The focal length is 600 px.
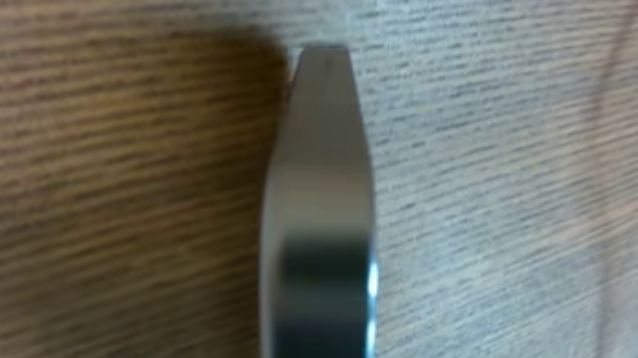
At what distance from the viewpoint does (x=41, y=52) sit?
0.08 m

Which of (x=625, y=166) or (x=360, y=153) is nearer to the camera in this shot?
(x=360, y=153)

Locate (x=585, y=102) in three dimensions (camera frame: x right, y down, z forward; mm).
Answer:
(70, -20, 159)

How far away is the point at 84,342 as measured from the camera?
10.4cm

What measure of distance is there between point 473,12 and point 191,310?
8.3 cm

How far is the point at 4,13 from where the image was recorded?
80 millimetres

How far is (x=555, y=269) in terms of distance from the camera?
184 mm

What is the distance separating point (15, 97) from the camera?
0.08 metres

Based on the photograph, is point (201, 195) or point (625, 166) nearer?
point (201, 195)

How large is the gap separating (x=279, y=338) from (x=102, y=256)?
2.02 inches

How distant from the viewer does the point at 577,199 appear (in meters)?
0.18

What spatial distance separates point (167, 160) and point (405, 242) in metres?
0.06

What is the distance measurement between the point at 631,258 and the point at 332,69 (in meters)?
0.17

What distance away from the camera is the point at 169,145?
99 millimetres

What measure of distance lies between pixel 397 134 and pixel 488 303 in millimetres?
70

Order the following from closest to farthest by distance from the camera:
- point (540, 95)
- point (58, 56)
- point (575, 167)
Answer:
point (58, 56), point (540, 95), point (575, 167)

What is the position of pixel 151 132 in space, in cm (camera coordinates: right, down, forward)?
(-2.7, -0.7, 9.7)

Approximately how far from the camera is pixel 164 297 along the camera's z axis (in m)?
0.11

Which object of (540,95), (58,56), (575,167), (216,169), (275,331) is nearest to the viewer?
(275,331)

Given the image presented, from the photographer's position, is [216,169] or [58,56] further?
[216,169]

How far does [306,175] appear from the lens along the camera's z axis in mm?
64

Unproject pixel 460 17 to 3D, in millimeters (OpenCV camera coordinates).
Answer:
(29, -33, 124)

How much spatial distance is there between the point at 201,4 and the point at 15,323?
2.33 inches
